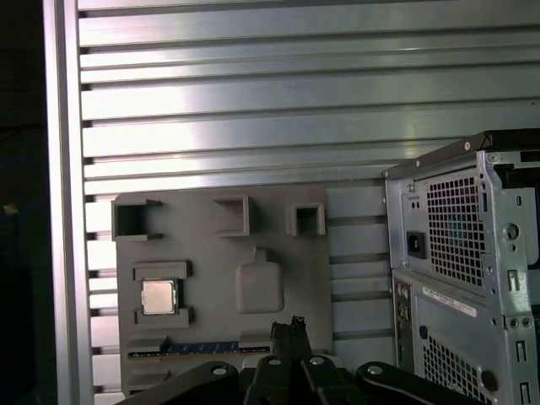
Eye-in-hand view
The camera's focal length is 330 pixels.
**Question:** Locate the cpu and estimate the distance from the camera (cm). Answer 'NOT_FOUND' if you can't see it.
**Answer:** (158, 295), 32.8cm

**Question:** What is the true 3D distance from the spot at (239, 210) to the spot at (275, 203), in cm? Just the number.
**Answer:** 3.8

